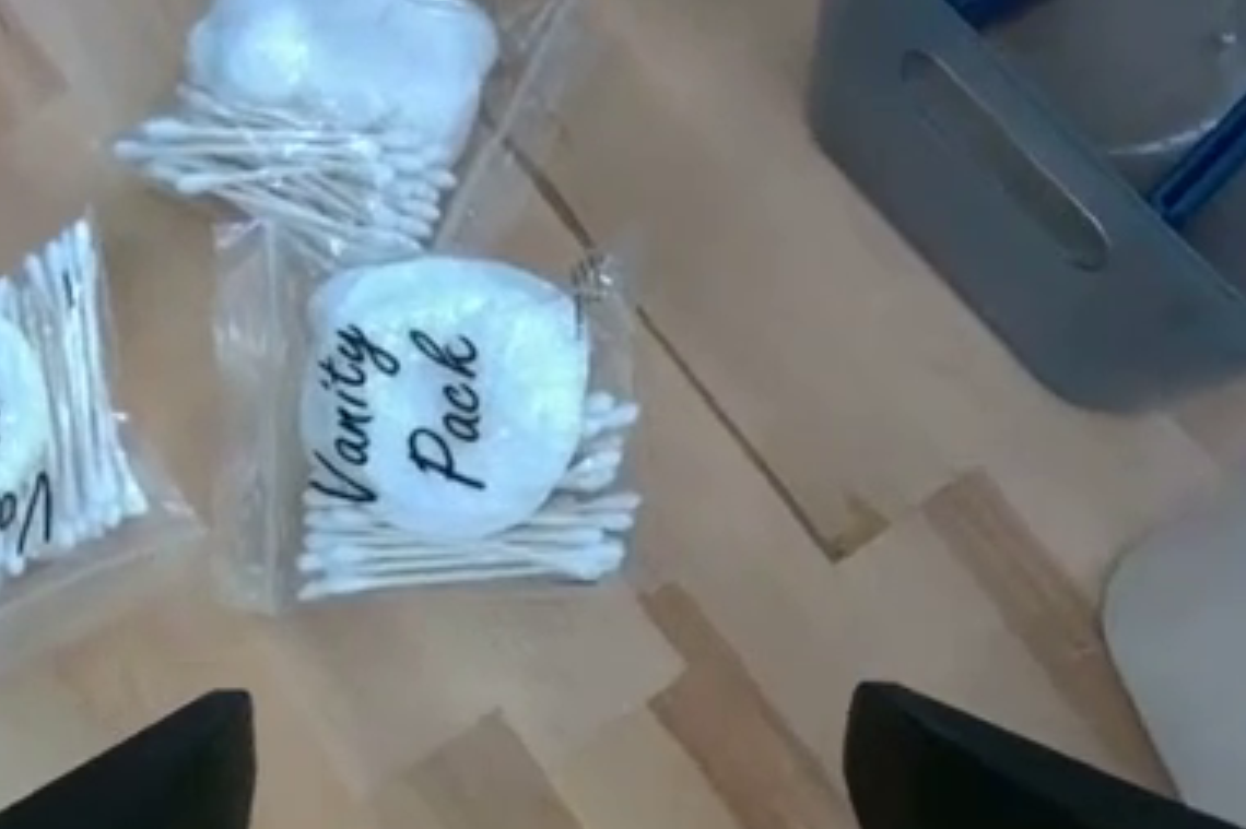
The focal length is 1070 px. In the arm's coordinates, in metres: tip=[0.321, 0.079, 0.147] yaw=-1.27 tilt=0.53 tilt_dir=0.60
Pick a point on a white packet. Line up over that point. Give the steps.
White packet: pixel (24, 516)
Where the gripper would land: (629, 735)
Gap right in the picture: about -0.147 m
Gap up in the picture: about 0.053 m
Picture right, in the arm's axes = (cos(yaw), sin(yaw)) = (cos(-1.27), sin(-1.27)) = (0.296, -0.955)
Picture up, in the arm's axes = (-sin(yaw), cos(yaw)) = (0.955, 0.296)
Move = gap right * picture right + gap up * picture up = -0.147 * (0.296, -0.955) + 0.053 * (0.955, 0.296) = (0.007, 0.156) m
New position = tip + move = (0.321, 0.079) + (0.007, 0.156) = (0.328, 0.235) m
Distance to move = sqrt(0.007^2 + 0.156^2) = 0.156 m
Lined up to begin with (within 0.02 m)? 0.156 >= 0.02, so no
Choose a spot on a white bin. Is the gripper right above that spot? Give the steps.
White bin: pixel (1211, 588)
Where the gripper would land: (629, 735)
Gap right in the picture: about 0.111 m
Gap up in the picture: about 0.027 m
Picture right, in the arm's axes = (cos(yaw), sin(yaw)) = (cos(-1.27), sin(-1.27)) = (0.296, -0.955)
Picture up, in the arm's axes = (-sin(yaw), cos(yaw)) = (0.955, 0.296)
Move = gap right * picture right + gap up * picture up = 0.111 * (0.296, -0.955) + 0.027 * (0.955, 0.296) = (0.059, -0.098) m
New position = tip + move = (0.321, 0.079) + (0.059, -0.098) = (0.380, -0.019) m
Distance to move = sqrt(0.059^2 + (-0.098)^2) = 0.114 m
Lined up (within 0.02 m)? 0.114 >= 0.02, so no
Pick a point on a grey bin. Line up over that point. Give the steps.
Grey bin: pixel (1123, 319)
Where the gripper would land: (629, 735)
Gap right in the picture: about 0.101 m
Gap up in the picture: about 0.082 m
Picture right, in the arm's axes = (cos(yaw), sin(yaw)) = (cos(-1.27), sin(-1.27)) = (0.296, -0.955)
Picture up, in the arm's axes = (-sin(yaw), cos(yaw)) = (0.955, 0.296)
Move = gap right * picture right + gap up * picture up = 0.101 * (0.296, -0.955) + 0.082 * (0.955, 0.296) = (0.108, -0.072) m
New position = tip + move = (0.321, 0.079) + (0.108, -0.072) = (0.429, 0.007) m
Distance to move = sqrt(0.108^2 + (-0.072)^2) = 0.130 m
Lined up to begin with (within 0.02 m)? 0.130 >= 0.02, so no
